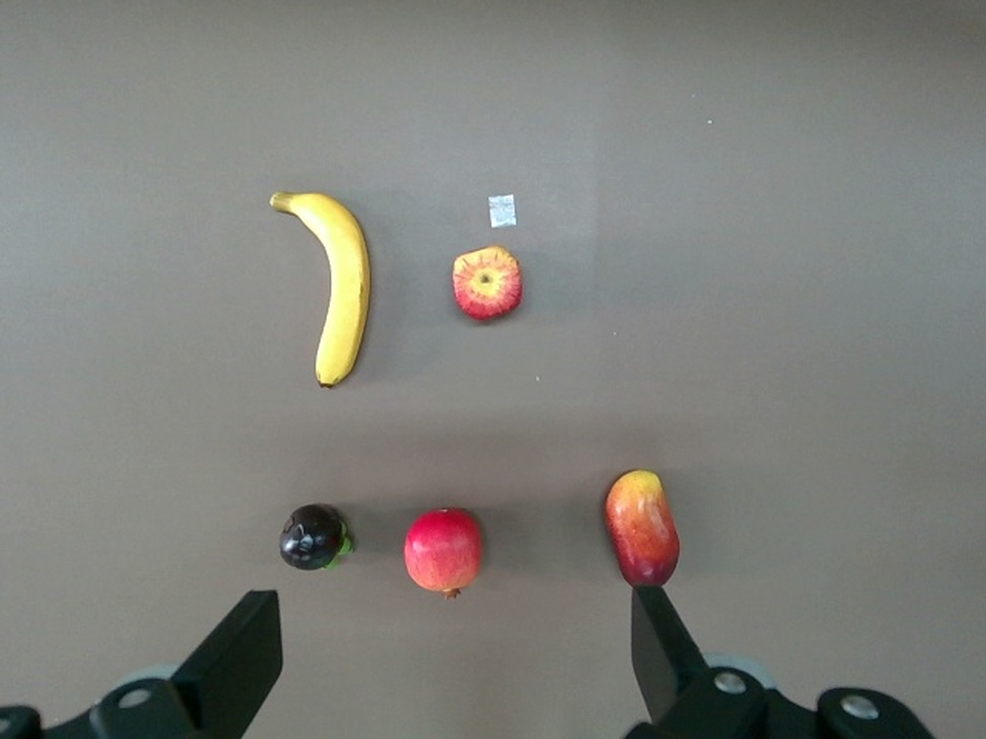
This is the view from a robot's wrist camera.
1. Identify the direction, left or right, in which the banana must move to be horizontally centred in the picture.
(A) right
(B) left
(A) right
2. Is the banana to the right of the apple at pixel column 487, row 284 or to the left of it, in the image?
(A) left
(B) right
(A) left
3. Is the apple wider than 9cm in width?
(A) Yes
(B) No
(B) No
